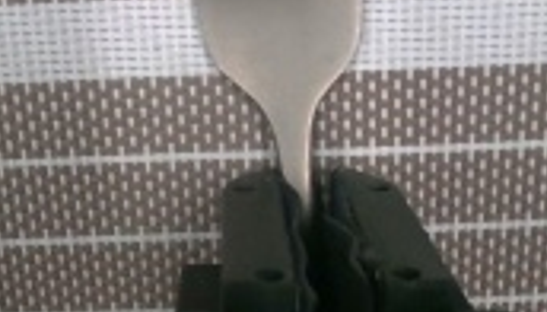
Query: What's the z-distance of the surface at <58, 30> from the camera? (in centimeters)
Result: 10.1
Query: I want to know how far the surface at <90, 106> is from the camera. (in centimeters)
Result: 10.4
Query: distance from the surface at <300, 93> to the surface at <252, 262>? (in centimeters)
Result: 3.6
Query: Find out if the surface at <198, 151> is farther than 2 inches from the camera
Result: yes
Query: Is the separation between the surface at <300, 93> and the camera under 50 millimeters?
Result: no
